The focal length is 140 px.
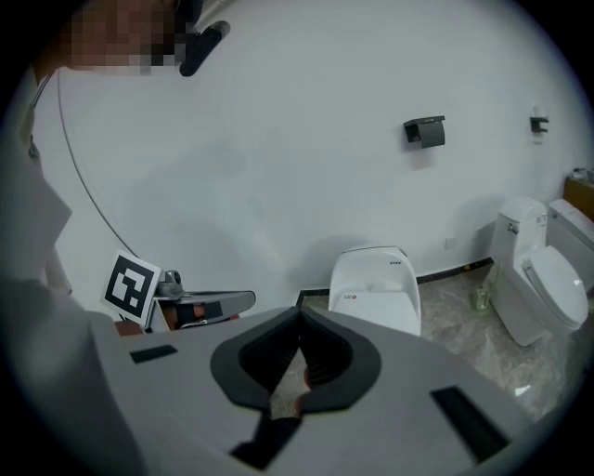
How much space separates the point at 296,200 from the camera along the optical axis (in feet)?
2.759

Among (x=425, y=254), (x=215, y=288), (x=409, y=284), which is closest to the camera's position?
(x=409, y=284)

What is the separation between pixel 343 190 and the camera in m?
0.731

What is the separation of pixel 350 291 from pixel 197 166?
105.4 cm

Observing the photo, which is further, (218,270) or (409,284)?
(218,270)

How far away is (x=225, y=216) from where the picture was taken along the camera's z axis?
30.01 inches

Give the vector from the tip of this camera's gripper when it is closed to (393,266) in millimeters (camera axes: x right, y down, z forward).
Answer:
(423, 69, 439)

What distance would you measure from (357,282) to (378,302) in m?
0.144

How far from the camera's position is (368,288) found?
637mm

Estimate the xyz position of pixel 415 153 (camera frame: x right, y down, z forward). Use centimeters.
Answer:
(57.7, -42.2, 51.7)

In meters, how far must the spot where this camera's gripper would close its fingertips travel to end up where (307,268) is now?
1.035

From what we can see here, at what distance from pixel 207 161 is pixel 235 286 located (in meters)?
0.765

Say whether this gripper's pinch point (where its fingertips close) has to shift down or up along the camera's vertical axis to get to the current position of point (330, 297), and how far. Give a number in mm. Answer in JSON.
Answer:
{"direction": "down", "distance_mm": 244}

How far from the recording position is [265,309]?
2.869 ft

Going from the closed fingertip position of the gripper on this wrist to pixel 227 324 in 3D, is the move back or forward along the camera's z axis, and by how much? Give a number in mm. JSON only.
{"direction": "back", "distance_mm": 34}

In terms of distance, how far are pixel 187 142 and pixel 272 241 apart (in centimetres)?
85.9

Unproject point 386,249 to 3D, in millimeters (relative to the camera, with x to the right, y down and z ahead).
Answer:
(386, 49, 564)

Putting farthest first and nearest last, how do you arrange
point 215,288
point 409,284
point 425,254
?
point 425,254 > point 215,288 > point 409,284

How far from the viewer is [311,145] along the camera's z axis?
0.651m

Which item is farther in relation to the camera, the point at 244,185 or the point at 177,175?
the point at 244,185

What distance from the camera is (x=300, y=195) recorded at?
819mm

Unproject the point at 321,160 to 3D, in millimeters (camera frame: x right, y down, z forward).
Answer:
(116, -412, 680)

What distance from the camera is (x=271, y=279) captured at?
100.1 cm

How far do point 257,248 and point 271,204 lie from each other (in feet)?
1.043

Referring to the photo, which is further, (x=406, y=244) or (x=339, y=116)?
(x=406, y=244)

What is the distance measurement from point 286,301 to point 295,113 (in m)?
1.266

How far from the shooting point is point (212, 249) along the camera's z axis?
0.642 metres
